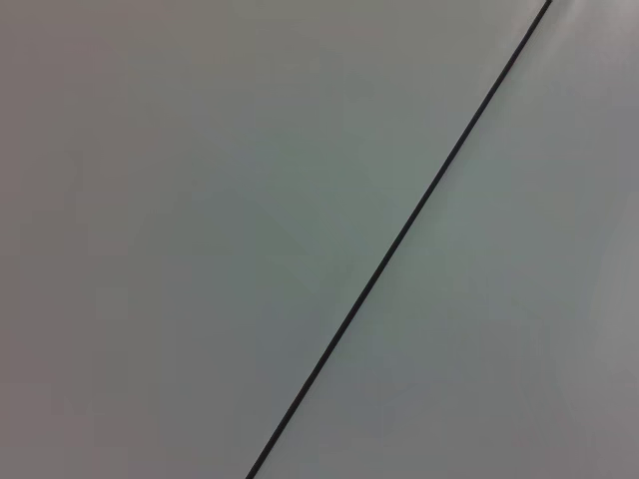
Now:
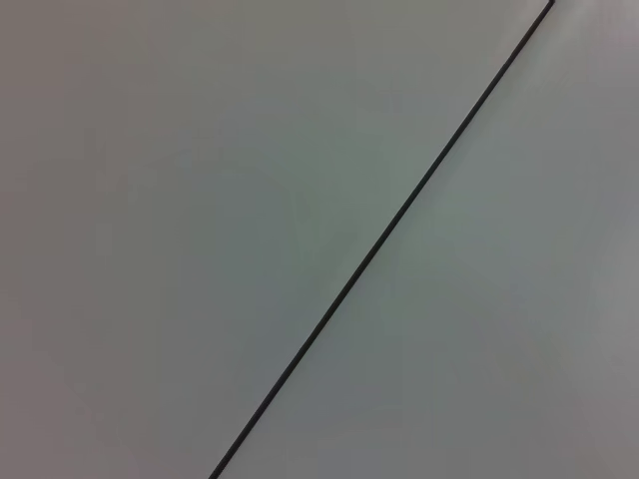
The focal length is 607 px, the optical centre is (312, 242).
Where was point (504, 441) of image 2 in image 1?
[509, 466]
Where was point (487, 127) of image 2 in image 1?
[474, 157]
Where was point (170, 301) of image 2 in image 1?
[173, 346]
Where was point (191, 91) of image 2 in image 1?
[185, 141]
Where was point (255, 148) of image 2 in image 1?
[249, 191]
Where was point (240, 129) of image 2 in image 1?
[234, 174]
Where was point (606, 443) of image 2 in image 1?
[610, 462]
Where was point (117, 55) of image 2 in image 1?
[113, 111]
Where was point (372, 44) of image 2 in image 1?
[358, 85]
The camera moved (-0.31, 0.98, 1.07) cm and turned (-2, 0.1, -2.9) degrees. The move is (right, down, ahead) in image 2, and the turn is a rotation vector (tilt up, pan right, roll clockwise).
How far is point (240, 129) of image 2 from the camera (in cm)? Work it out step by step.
Match in image 1: (234, 174)
Lens distortion: small
With the camera's turn undone = (234, 174) rotated by (2, -0.1, 2.9) degrees = (237, 149)
Parallax in y = 149 - 129 = 20 px
Pixels from centre = 149 - 242 = -93 px
Depth = (focal length · move down - pixels from centre · move ahead) / parallax = (607 · 0.98 - (-93) · 1.07) / 20 = (594.86 - (-99.51)) / 20 = 694.37 / 20 = 34.7 cm
